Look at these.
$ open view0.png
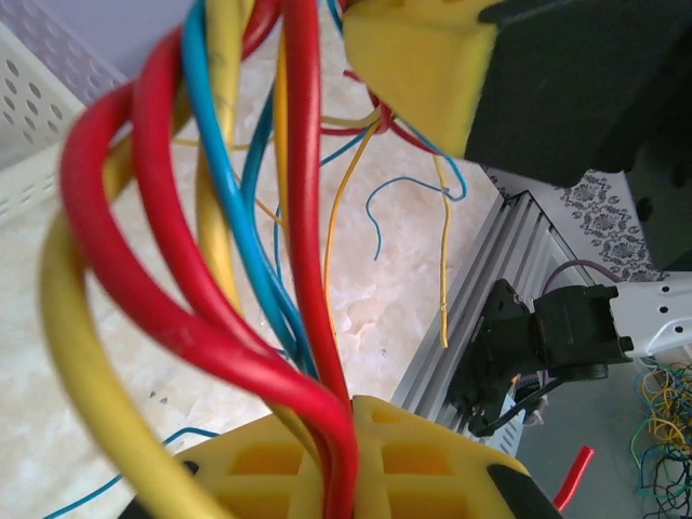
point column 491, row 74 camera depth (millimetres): 81
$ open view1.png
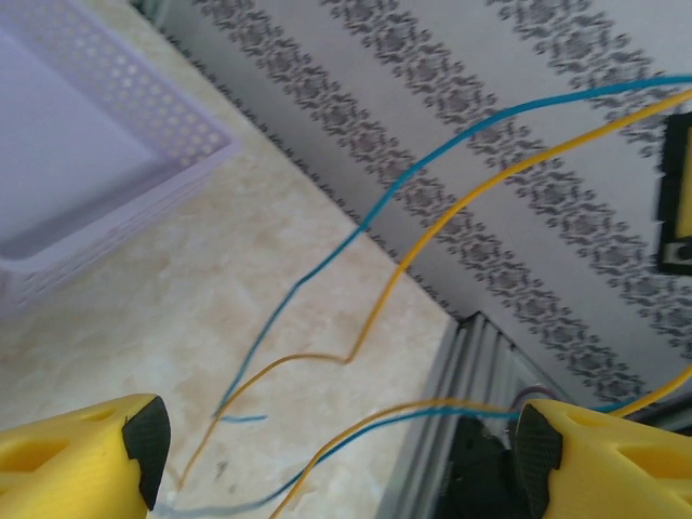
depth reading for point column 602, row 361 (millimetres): 635
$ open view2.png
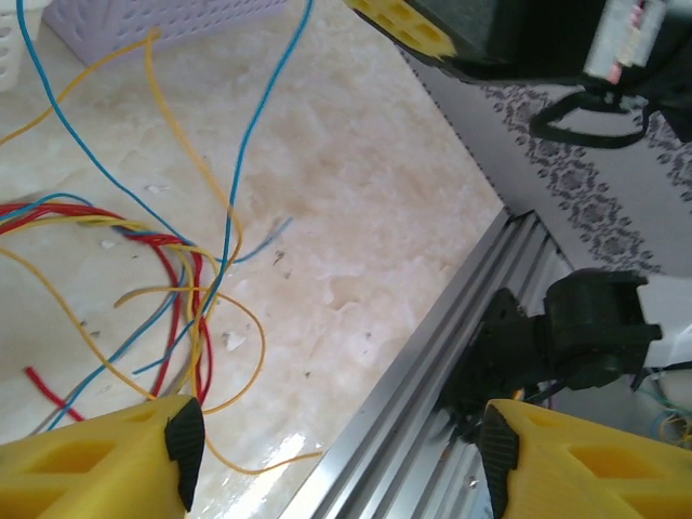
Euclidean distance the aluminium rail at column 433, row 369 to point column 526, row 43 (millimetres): 306
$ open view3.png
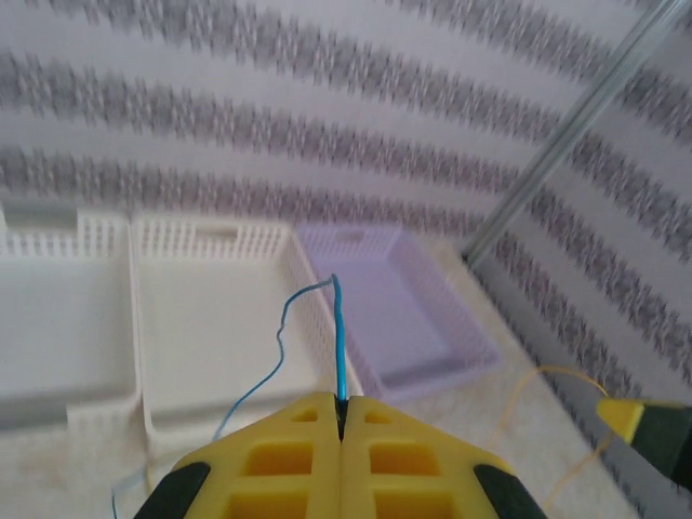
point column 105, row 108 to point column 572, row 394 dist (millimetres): 958
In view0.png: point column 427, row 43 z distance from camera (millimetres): 84
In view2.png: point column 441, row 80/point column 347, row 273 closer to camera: point column 347, row 273
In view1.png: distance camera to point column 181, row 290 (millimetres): 381
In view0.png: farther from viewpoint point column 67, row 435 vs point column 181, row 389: point column 181, row 389
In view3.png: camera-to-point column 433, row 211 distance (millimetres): 944
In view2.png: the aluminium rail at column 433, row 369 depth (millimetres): 390
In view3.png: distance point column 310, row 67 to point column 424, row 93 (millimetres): 209
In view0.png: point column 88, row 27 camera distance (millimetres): 328
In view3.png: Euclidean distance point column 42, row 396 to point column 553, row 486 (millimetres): 715
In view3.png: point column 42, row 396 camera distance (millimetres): 468
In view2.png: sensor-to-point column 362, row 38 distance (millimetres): 539
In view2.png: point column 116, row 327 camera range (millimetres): 241
